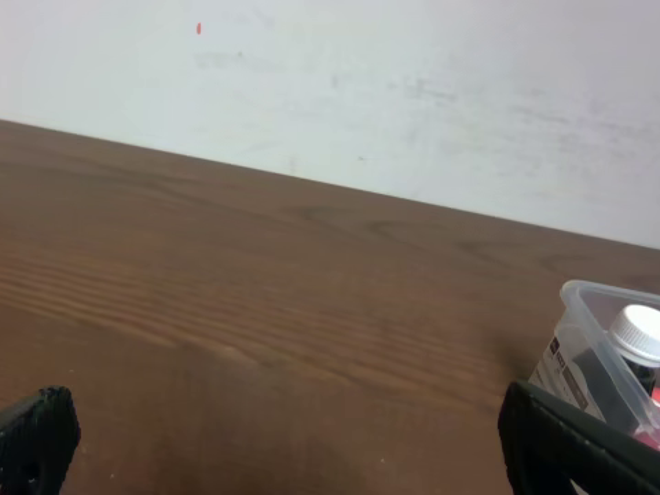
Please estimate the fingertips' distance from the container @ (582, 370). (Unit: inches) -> 9.9 in
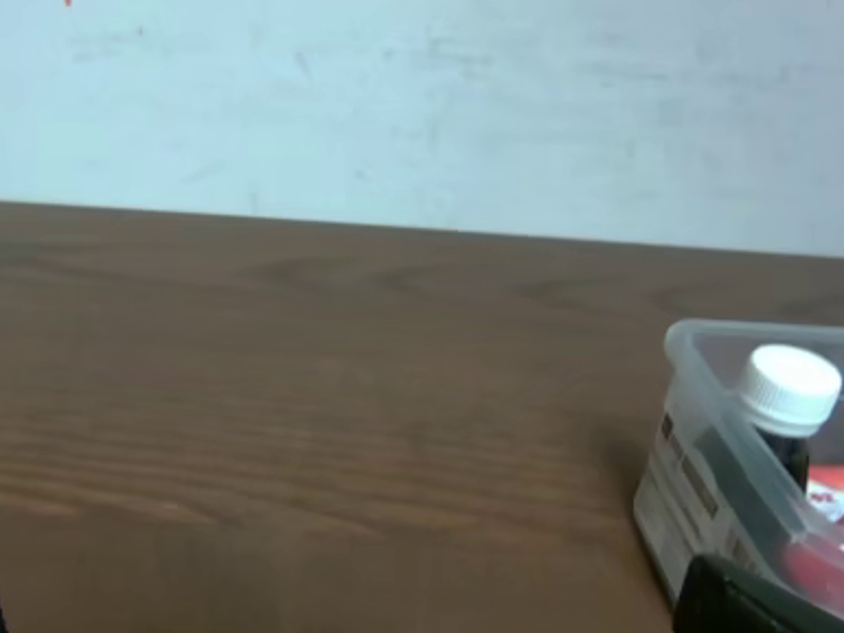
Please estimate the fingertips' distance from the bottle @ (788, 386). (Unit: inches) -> 8.6 in
